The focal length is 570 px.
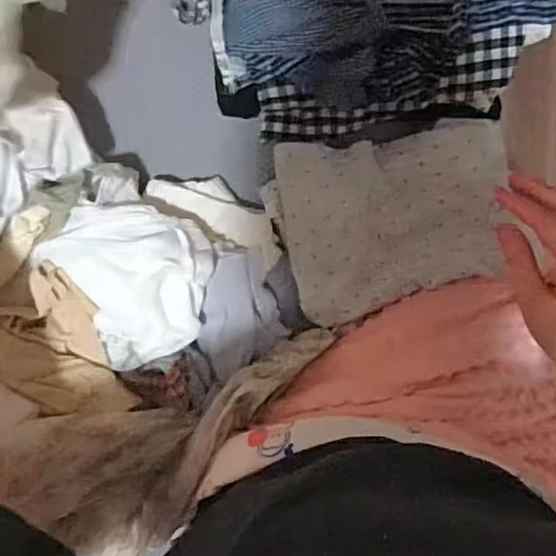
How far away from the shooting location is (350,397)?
1.673ft

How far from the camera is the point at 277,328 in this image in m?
0.579

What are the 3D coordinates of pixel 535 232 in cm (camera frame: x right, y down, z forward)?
(18.8, -3.3, 40.4)

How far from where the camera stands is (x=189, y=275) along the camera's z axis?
49.0 cm

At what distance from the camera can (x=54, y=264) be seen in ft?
1.604

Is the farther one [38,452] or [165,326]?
[165,326]

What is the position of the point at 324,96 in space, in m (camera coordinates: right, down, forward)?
(0.043, -0.163, 0.503)

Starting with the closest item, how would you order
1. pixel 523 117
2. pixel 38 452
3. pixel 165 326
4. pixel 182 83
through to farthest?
pixel 38 452 < pixel 165 326 < pixel 182 83 < pixel 523 117

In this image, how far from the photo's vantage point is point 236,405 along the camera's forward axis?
1.682ft

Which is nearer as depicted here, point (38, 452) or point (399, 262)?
point (38, 452)

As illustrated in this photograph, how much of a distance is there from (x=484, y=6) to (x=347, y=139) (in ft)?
0.523

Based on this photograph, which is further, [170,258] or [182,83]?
[182,83]

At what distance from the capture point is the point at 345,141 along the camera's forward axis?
530mm

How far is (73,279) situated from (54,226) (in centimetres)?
4.9

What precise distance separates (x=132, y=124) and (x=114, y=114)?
1.9 centimetres

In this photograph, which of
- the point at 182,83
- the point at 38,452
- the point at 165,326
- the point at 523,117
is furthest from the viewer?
the point at 523,117

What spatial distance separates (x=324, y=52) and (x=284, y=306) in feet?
0.811

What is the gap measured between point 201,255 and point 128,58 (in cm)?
21.6

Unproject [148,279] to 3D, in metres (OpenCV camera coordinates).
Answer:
(-0.110, 0.001, 0.492)

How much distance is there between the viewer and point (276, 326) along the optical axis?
580mm

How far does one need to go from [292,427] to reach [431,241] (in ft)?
0.774

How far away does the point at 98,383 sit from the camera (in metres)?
0.502

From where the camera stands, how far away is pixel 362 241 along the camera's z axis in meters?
0.556
